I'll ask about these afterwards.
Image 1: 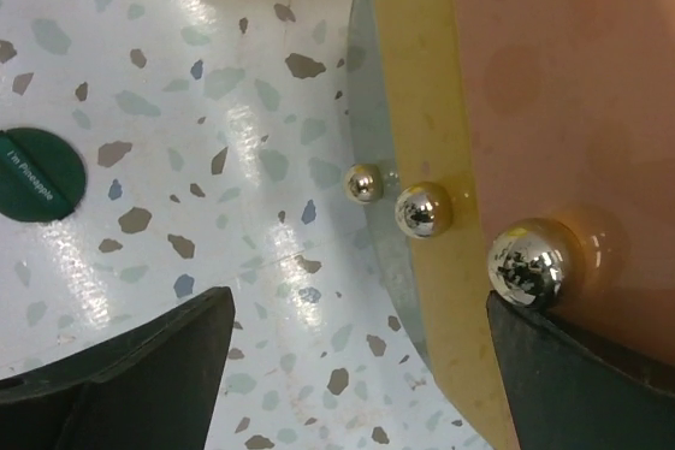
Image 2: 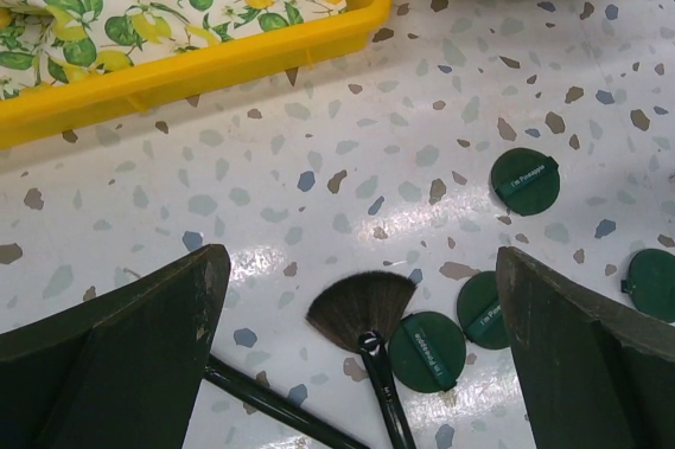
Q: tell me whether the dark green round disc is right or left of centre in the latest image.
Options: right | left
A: right
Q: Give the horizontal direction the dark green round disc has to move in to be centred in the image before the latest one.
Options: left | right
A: right
